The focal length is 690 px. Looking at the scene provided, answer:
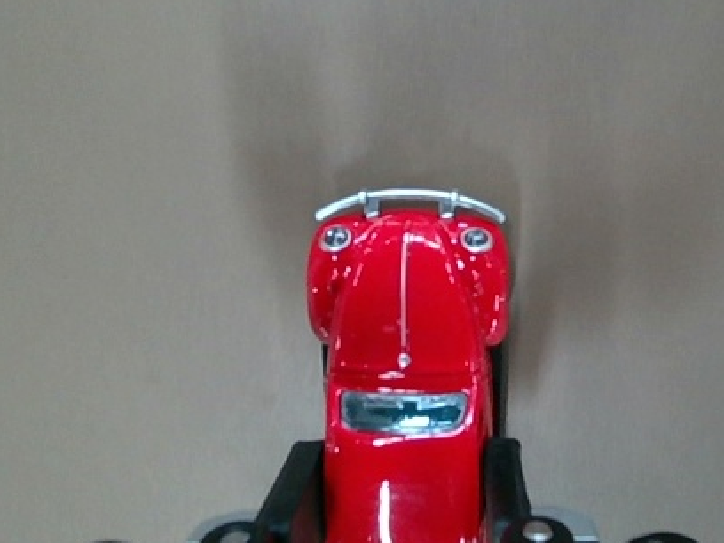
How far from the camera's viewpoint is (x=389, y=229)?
0.14 m

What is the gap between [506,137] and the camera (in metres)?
0.14

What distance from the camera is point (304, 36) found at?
14.4 centimetres

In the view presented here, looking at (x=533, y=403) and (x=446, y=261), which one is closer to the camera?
(x=446, y=261)

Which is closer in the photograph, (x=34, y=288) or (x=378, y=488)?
(x=378, y=488)

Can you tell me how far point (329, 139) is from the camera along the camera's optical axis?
0.15 meters

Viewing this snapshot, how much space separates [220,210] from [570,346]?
8.6cm

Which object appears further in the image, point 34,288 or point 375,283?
point 34,288

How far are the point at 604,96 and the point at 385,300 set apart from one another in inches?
2.46

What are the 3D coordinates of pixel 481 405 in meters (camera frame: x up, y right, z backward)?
(-0.027, 0.025, -0.142)

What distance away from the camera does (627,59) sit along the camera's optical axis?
0.13 meters

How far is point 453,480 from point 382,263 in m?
0.05

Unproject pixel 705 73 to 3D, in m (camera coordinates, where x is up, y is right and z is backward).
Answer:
(0.041, 0.071, -0.132)

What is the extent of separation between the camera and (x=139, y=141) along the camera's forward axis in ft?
0.52

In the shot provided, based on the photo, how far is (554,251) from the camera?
0.15 m

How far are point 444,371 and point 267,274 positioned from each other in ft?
0.16

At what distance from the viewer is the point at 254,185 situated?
0.514ft

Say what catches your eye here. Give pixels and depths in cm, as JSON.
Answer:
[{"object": "toy", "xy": [407, 316], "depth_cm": 14.0}]
